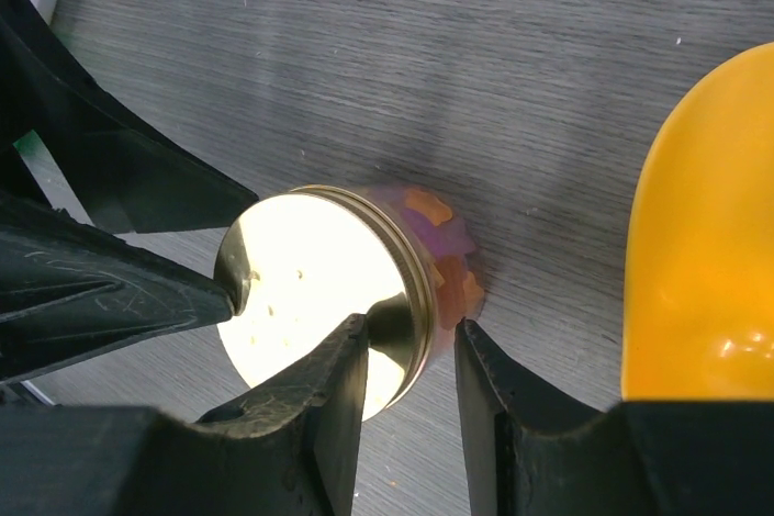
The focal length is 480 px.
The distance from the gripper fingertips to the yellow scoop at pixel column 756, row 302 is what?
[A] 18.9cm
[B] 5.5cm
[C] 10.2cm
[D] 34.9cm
[C]
